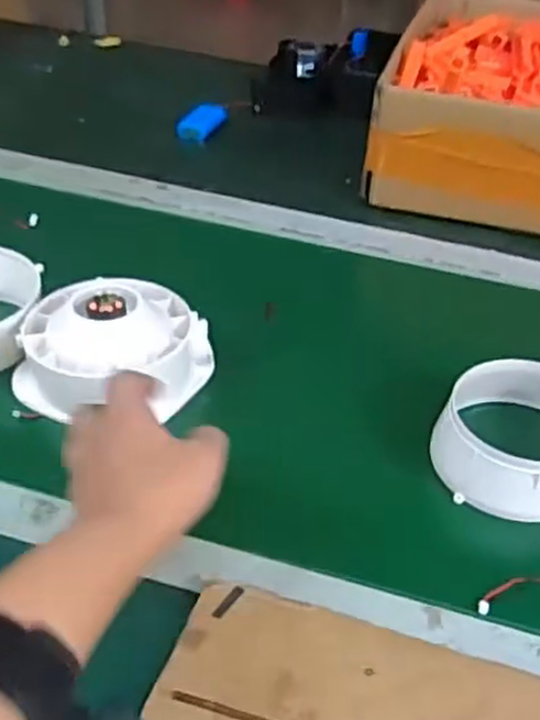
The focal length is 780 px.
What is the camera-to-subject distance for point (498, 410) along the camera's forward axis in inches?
24.03

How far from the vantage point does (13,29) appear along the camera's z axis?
4.189ft

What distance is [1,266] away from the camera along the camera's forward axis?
0.71 metres

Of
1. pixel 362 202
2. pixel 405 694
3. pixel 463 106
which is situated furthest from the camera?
pixel 362 202

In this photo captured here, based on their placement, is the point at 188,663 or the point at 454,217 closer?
the point at 188,663

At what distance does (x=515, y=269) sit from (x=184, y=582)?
0.49m

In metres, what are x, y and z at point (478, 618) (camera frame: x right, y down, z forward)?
(0.130, 0.161, 0.464)

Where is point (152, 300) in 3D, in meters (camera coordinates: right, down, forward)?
(-0.093, -0.046, 0.640)

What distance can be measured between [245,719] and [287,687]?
2.9cm

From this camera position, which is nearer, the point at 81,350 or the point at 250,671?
the point at 250,671

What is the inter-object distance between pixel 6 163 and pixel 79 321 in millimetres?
385

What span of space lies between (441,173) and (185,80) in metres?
0.45

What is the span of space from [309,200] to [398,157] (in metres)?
0.12

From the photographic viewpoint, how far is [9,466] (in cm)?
66.6

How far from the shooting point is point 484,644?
0.45m

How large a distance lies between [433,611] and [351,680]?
0.08 m

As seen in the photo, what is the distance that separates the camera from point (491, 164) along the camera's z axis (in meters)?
0.79

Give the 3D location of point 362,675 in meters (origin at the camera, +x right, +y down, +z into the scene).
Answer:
(0.052, 0.177, 0.420)

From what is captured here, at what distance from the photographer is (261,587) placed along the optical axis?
0.47m

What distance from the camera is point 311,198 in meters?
0.89

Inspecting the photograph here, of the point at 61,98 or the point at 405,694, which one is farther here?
the point at 61,98

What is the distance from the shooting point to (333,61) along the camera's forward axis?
3.671ft

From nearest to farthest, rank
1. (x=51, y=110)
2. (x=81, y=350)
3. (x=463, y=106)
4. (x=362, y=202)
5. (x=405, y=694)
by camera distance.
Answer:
(x=405, y=694) < (x=81, y=350) < (x=463, y=106) < (x=362, y=202) < (x=51, y=110)
